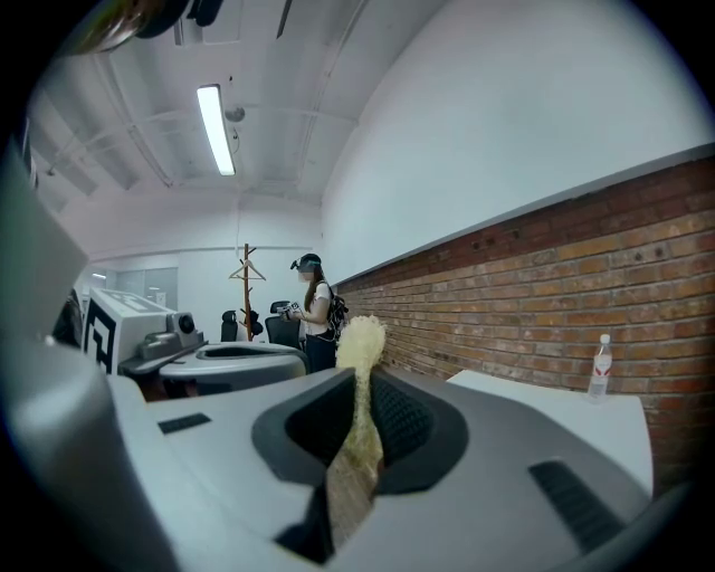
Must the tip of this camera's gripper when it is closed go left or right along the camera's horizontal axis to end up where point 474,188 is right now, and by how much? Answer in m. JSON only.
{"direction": "right", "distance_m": 0.463}

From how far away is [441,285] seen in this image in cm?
92.7

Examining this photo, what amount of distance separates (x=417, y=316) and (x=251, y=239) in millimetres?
2811

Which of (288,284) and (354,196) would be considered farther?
(288,284)

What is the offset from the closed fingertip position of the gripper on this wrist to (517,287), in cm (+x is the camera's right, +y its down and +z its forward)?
(64.5, -4.5, 44.6)

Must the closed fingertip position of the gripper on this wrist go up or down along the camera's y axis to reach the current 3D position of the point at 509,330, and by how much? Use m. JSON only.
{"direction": "down", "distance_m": 0.139}

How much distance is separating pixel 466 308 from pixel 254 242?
3040 mm

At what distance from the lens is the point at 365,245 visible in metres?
1.454

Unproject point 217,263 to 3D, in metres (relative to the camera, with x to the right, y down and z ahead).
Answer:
(-2.357, -0.366, 2.228)

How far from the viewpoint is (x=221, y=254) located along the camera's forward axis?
2269mm

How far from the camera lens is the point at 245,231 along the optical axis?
8.052 feet

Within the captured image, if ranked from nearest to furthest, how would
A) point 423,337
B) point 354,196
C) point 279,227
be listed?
1. point 423,337
2. point 354,196
3. point 279,227

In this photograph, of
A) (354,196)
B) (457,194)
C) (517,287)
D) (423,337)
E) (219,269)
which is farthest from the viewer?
(219,269)

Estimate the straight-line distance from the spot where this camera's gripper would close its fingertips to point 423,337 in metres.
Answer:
1.091

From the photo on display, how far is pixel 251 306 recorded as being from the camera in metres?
2.388

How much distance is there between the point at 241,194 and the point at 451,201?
11.108ft

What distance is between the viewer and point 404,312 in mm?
1242

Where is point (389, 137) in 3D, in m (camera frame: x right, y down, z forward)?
(0.198, -1.109, 1.021)

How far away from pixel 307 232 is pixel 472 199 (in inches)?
110.60

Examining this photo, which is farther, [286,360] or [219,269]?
[219,269]

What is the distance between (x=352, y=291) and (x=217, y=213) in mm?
2719

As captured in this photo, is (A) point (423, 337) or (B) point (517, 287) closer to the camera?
(B) point (517, 287)

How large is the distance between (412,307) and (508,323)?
64.1cm

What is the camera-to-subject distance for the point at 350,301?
7.478 feet

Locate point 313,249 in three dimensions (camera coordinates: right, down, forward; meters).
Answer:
(-0.884, -0.644, 2.916)

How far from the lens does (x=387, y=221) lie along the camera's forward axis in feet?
3.748

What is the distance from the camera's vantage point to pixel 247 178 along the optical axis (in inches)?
88.47
